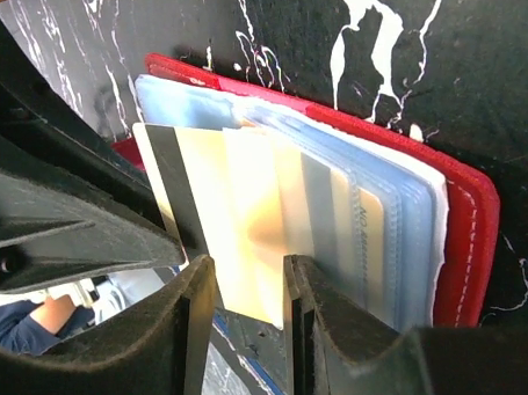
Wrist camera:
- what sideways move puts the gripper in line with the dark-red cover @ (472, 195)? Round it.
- Right: 5 centimetres.
